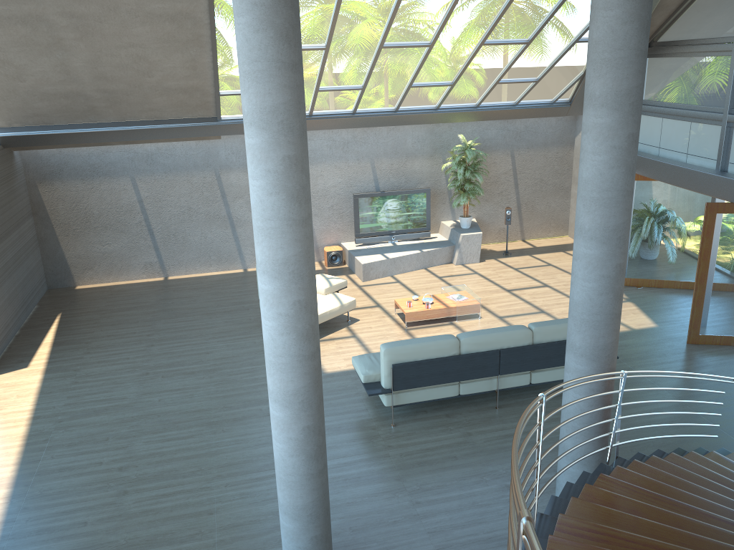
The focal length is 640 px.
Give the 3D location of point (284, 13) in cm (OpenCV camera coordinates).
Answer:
(-46, -146, 355)

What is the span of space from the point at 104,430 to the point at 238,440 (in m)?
1.59

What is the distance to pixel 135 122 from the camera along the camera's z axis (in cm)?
1026

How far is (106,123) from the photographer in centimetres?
1016

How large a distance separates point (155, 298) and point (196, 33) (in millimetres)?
4915

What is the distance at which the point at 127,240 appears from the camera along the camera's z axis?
11970 millimetres

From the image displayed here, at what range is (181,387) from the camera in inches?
316

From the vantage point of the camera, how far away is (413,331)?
9.44 metres

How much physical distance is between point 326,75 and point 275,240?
20.8 feet

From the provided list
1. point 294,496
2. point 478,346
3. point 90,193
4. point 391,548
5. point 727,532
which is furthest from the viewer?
point 90,193

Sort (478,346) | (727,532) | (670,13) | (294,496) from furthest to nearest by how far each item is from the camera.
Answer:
(670,13) → (478,346) → (294,496) → (727,532)

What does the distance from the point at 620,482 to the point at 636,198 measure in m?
7.28

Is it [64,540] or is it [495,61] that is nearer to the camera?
[64,540]

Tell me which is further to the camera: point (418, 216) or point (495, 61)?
point (418, 216)

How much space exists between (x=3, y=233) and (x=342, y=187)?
19.5 ft

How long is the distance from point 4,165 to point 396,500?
8408 millimetres

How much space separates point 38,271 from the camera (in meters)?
11.4

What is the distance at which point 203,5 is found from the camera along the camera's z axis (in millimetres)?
7550

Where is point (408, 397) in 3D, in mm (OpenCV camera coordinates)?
(463, 1351, 7024)

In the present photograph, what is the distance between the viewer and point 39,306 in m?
11.0

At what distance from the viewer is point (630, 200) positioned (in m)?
4.46

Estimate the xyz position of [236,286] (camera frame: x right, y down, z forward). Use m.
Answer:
(-2.40, 0.22, 11.66)

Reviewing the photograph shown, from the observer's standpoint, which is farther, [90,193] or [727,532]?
[90,193]
